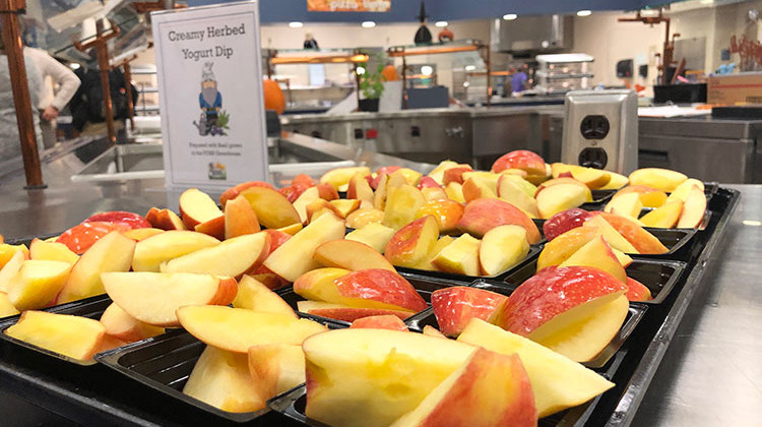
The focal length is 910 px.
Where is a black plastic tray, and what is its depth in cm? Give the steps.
Pixel: (171, 368)
Opposite edges: (98, 354), (341, 327)
Apparent size = sqrt((341 - 98)^2 + (354 - 327)^2) = 244 px
Real size ≈ 12.4 cm
Depth = focal length * real size / apparent size = 910 * 12.4 / 244 = 46.2 cm
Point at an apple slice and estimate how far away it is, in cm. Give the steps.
Pixel: (541, 369)
Opposite edges: (465, 326), (591, 398)
Apparent size = sqrt((591 - 465)^2 + (398 - 326)^2) = 145 px
Real size ≈ 6.4 cm
Depth = focal length * real size / apparent size = 910 * 6.4 / 145 = 40.2 cm
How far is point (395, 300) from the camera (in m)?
0.507
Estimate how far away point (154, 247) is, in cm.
56.8
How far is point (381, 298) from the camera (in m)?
0.505
